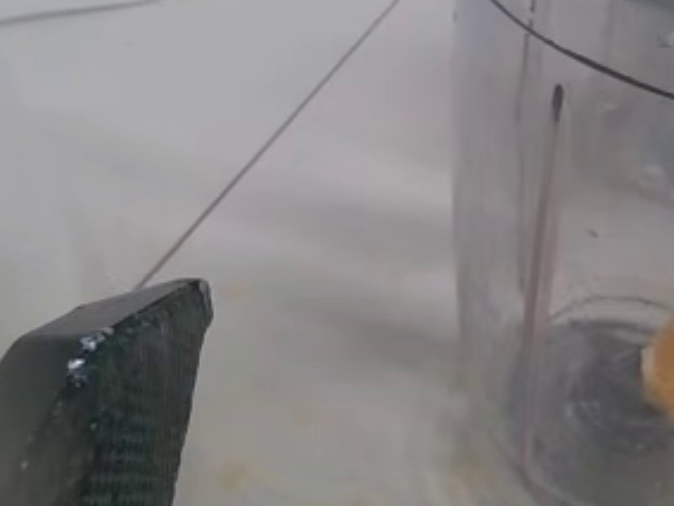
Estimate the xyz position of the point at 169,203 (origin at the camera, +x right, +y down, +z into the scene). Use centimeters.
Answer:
(-6.2, -1.9, 36.4)

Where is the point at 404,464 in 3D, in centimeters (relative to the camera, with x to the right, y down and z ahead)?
(2.0, 6.2, 27.6)

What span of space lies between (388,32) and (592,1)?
1.077 ft

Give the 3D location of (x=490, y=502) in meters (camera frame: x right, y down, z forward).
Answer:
(0.044, 0.071, 0.265)

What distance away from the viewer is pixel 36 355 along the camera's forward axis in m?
0.07

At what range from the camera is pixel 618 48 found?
141mm

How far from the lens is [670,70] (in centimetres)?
13.7

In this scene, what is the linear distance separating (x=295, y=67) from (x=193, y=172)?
87 millimetres

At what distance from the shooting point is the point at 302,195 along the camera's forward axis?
1.198 ft

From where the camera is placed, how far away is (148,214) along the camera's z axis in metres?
0.36

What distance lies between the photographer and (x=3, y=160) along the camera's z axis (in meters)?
0.18

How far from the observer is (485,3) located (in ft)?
0.53

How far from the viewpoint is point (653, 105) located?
14.4 cm

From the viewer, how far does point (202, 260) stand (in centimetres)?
34.0
